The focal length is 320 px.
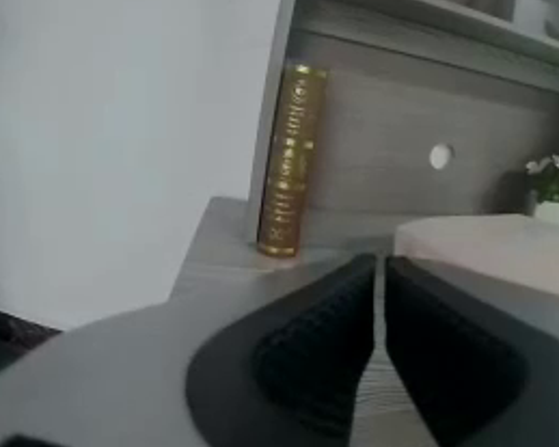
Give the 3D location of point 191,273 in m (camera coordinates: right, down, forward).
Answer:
(-0.090, 0.052, 0.360)

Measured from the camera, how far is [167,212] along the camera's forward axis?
55.0 cm

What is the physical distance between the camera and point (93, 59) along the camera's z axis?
44.5 centimetres

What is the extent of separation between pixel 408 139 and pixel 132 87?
0.448m

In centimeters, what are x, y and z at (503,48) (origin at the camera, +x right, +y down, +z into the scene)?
(38.6, -28.6, 41.7)

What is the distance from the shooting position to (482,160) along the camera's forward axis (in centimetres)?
52.9

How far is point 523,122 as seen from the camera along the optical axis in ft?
1.630

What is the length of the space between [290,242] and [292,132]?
0.131 meters

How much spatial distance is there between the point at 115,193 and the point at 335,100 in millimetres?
381

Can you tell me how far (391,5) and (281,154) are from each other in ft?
0.823

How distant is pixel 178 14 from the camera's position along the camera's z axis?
41.8 cm

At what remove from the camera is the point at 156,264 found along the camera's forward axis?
0.591 m

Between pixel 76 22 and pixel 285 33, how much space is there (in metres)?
0.350

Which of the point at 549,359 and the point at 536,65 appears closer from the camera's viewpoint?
the point at 549,359

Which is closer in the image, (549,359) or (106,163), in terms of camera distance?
(549,359)

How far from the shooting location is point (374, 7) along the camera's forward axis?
373mm

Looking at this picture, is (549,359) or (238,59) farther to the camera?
(238,59)

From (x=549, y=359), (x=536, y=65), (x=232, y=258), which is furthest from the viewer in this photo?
(x=536, y=65)

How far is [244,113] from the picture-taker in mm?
483

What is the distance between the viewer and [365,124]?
19.30 inches

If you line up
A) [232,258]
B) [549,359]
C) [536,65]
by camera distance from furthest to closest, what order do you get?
[536,65], [232,258], [549,359]

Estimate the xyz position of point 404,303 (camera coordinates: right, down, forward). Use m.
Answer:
(0.038, 0.027, 0.102)

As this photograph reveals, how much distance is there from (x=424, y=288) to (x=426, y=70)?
0.486 m
